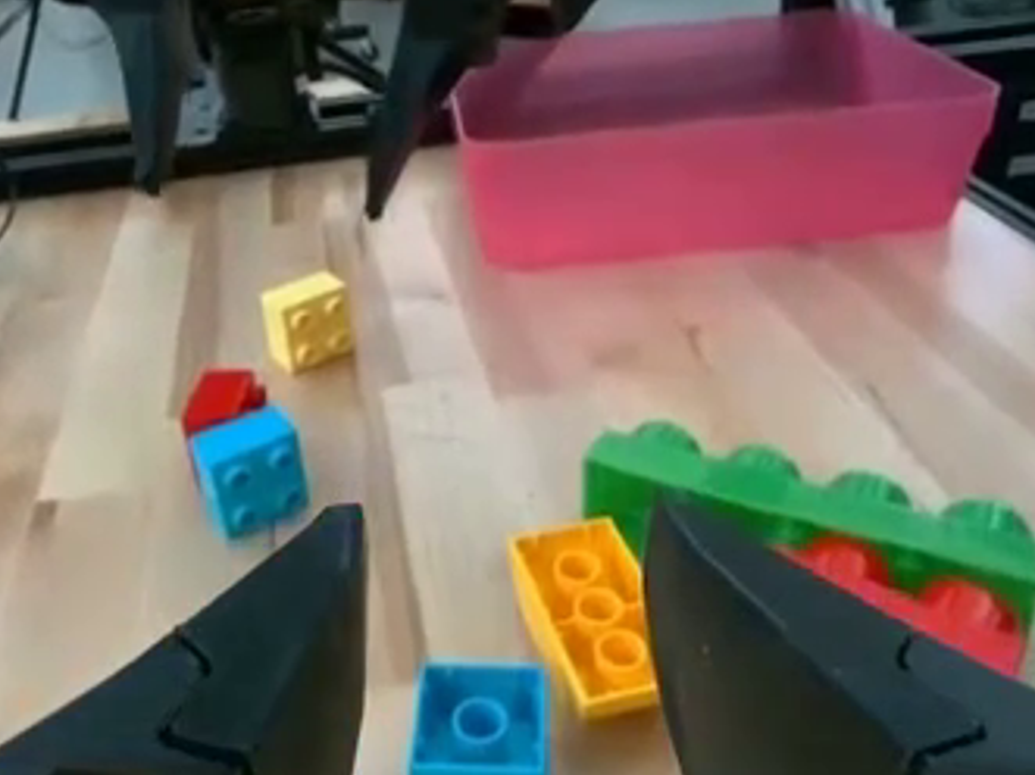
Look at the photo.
<question>depth relative to the camera, the small blue brick located at (x=479, y=760) vs the yellow brick located at (x=304, y=307): farther or closer?
(A) closer
(B) farther</question>
<answer>(A)</answer>
<question>The small blue brick located at (x=479, y=760): which way does the yellow brick located at (x=304, y=307) have to move to get there, right or left?
(A) left
(B) right</question>
<answer>(B)</answer>
<question>Does the width of the yellow brick located at (x=304, y=307) exceed 7 centimeters?
(A) No
(B) Yes</question>
<answer>(A)</answer>
